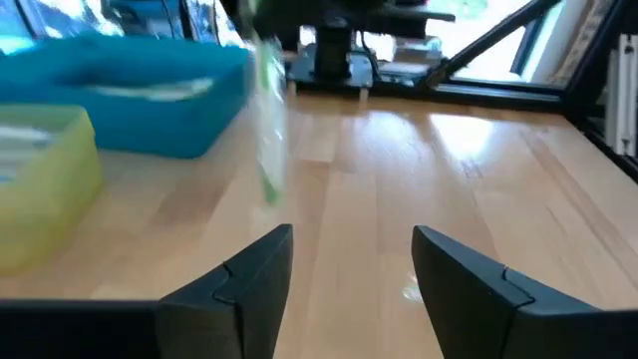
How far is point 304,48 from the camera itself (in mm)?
536

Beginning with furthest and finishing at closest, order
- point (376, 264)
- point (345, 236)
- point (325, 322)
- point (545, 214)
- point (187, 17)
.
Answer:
point (187, 17), point (545, 214), point (345, 236), point (376, 264), point (325, 322)

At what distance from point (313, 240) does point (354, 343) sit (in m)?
0.086

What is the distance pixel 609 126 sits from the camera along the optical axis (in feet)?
1.326

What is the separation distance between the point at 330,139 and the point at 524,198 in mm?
213

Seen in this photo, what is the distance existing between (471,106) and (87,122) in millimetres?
482

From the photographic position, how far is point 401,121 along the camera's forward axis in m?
0.436

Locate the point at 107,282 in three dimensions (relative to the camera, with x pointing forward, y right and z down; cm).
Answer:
(21.6, -14.5, 6.8)

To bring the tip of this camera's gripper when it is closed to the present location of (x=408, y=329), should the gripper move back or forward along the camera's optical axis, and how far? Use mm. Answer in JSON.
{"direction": "forward", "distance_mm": 92}

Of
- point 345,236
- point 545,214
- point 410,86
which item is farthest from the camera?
point 410,86

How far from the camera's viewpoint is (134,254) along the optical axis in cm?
23.6

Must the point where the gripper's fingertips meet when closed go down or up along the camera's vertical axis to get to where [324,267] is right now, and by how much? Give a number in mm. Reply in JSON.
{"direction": "down", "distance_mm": 43}

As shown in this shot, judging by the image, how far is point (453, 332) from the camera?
7.9 centimetres

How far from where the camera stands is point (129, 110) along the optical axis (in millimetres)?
301

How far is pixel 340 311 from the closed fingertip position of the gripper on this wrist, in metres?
0.119

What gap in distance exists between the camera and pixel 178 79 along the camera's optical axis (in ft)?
1.539

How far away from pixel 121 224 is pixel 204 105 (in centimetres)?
13.3

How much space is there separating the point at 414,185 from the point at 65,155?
0.296m

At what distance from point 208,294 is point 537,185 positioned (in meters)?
0.365

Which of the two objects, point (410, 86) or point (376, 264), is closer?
point (376, 264)

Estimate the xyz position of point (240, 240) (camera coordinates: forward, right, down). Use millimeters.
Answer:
(252, -63, 45)

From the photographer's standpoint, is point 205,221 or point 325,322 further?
point 205,221

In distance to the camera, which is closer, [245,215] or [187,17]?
[245,215]

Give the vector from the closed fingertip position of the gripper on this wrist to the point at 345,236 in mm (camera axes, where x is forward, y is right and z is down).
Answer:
(152, 9, 25)

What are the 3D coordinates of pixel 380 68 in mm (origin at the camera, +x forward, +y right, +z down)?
(523, 95, -186)

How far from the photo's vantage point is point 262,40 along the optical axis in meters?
0.147

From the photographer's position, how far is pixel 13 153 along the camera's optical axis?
9.45 inches
